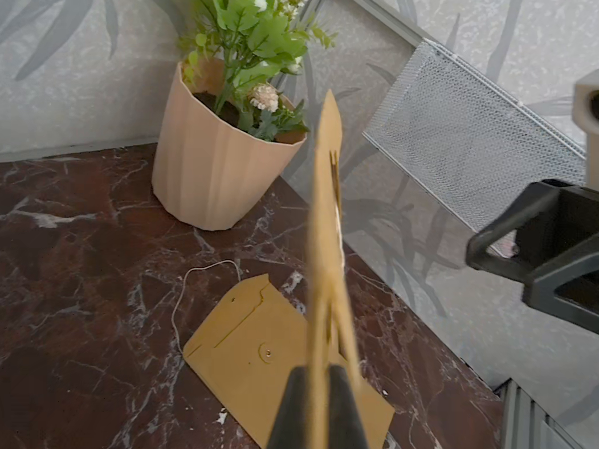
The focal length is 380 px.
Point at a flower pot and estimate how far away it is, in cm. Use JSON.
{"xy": [216, 168], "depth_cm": 50.1}
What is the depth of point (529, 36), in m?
0.631
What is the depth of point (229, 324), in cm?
48.1
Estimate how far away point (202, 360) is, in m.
0.428
